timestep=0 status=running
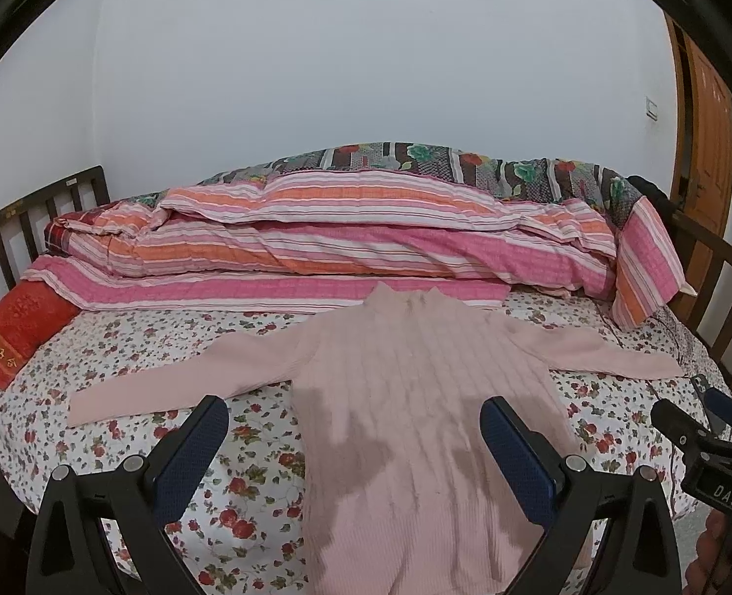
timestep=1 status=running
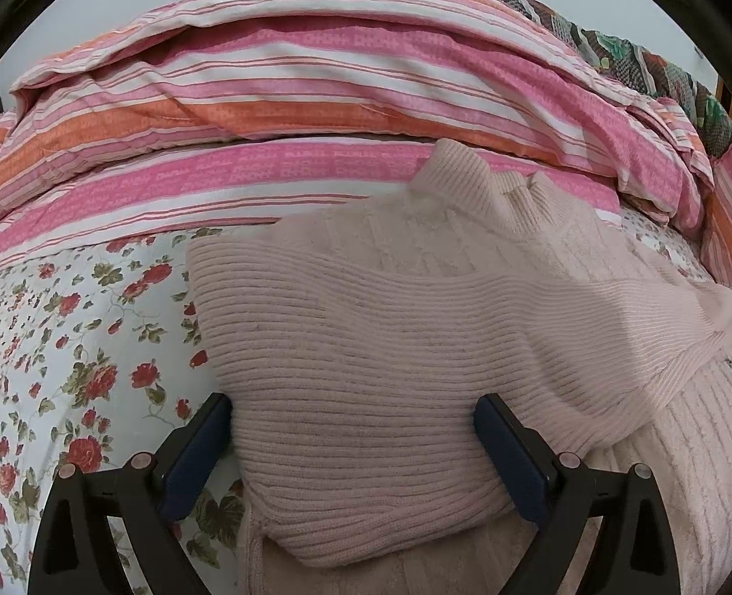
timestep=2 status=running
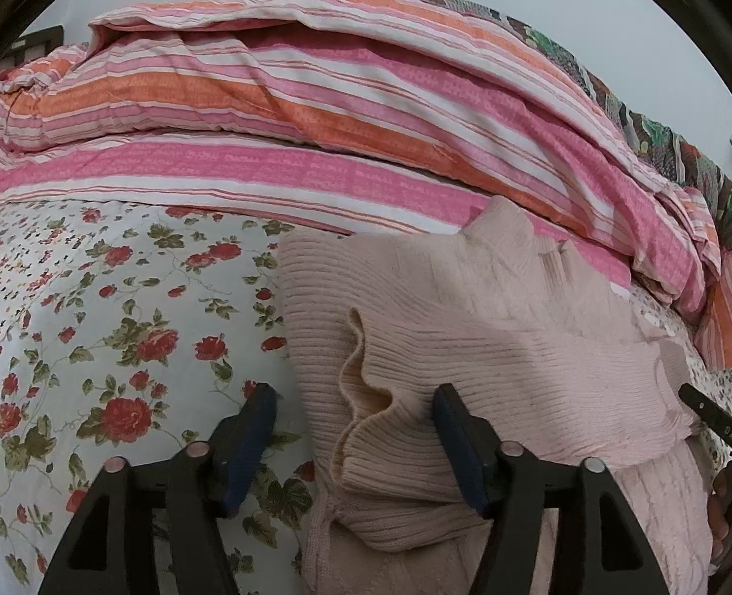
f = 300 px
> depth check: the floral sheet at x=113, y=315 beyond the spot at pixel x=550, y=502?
Yes.
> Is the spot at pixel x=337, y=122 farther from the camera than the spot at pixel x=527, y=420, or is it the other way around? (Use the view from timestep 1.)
The spot at pixel x=337, y=122.
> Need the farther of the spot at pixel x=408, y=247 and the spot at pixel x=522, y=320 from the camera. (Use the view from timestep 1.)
The spot at pixel x=408, y=247.
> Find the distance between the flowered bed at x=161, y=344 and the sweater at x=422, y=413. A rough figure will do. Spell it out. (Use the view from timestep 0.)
Forty-four centimetres.
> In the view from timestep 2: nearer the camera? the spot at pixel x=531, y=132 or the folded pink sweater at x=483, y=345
The folded pink sweater at x=483, y=345.
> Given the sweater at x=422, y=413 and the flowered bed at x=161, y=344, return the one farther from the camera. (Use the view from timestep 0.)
The flowered bed.
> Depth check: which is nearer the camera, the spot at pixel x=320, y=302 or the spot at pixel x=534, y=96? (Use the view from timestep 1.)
The spot at pixel x=320, y=302.
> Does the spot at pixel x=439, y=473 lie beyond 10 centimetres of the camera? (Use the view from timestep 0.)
Yes.
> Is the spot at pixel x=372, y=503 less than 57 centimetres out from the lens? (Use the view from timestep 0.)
Yes.
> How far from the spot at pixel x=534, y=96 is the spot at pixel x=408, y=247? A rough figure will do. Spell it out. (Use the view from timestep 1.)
Twenty-one centimetres.
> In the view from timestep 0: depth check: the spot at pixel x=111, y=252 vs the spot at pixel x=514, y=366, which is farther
The spot at pixel x=111, y=252.
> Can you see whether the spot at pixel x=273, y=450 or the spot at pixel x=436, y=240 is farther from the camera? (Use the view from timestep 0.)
The spot at pixel x=436, y=240.
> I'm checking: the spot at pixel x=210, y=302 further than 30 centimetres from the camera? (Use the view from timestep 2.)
No.
